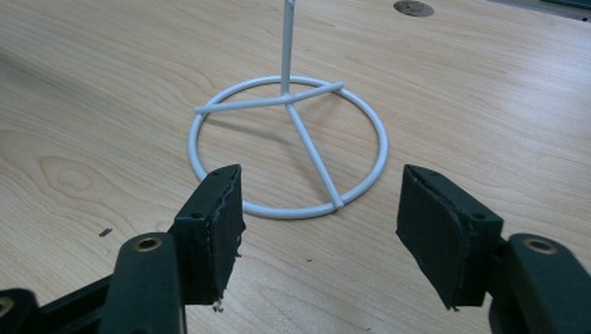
<question>50cm — is the point at [404, 121] closer than that to the camera? (Y/N)</question>
<answer>Y</answer>
<question>Check whether the distance from the camera to the point at [243, 41] is below 44cm. (Y/N)</question>
<answer>Y</answer>
<question>what is distance of the point at [311, 219] to the camera
Answer in a sentence.</question>
<answer>The point at [311, 219] appears at a camera distance of 17.1cm.</answer>
<question>Need depth of the point at [206, 18] from the camera. Answer in a sentence.</question>
<answer>The camera sees the point at [206, 18] at a depth of 33.0cm.</answer>
<question>The point at [446, 32] is how far from the camera? Answer in a sentence.</question>
<answer>The camera's distance to the point at [446, 32] comes out to 33.1cm.</answer>
<question>camera to the point at [59, 18] distance pls
Answer in a sentence.</question>
<answer>The camera sees the point at [59, 18] at a depth of 31.6cm.</answer>
<question>Estimate how far from the lens the point at [469, 209] is. Answer in a sentence.</question>
<answer>The distance from the camera to the point at [469, 209] is 7.3cm.</answer>
<question>Roughly how far is the point at [469, 209] from the point at [206, 18] in the actual scene? Answer in a sentence.</question>
<answer>A string stretched from the point at [469, 209] to the point at [206, 18] would measure 33.9cm.</answer>
